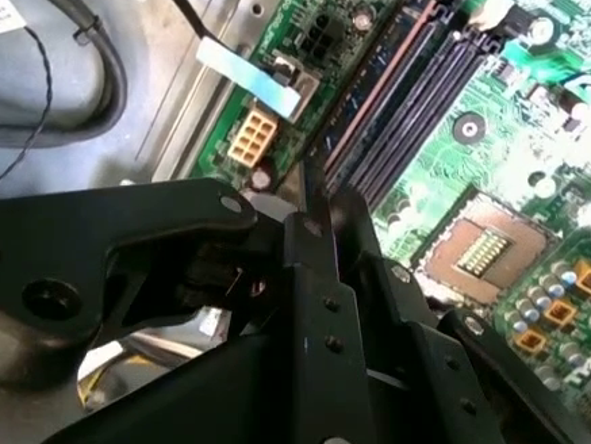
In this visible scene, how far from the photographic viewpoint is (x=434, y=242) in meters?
0.215

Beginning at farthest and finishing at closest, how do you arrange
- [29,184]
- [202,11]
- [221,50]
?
[29,184] > [202,11] > [221,50]

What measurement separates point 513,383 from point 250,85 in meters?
0.116

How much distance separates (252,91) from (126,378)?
0.173 m

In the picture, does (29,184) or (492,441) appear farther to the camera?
(29,184)

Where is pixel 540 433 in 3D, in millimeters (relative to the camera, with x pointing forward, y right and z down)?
(93, 43, 37)

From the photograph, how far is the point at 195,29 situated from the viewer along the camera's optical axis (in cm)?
17.3

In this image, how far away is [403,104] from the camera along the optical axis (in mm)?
184

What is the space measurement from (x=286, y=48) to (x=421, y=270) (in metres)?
0.105

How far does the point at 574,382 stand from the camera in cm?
25.4

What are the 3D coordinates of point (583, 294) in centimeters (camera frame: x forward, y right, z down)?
(22.7, 12.4, 3.1)

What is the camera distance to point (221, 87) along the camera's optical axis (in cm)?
19.9

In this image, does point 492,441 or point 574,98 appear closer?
point 492,441

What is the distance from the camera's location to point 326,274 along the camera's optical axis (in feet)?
0.344

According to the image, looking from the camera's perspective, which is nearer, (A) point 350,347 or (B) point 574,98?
(A) point 350,347

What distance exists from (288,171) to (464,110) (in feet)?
0.220

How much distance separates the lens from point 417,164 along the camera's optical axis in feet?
0.660

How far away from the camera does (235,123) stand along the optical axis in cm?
19.3

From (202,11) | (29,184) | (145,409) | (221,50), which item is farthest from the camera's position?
(29,184)

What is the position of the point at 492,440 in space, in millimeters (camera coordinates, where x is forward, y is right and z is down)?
(77, 29, 32)

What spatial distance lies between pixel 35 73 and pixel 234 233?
0.466 feet

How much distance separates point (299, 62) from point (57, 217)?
0.122 metres

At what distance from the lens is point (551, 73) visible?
184 millimetres
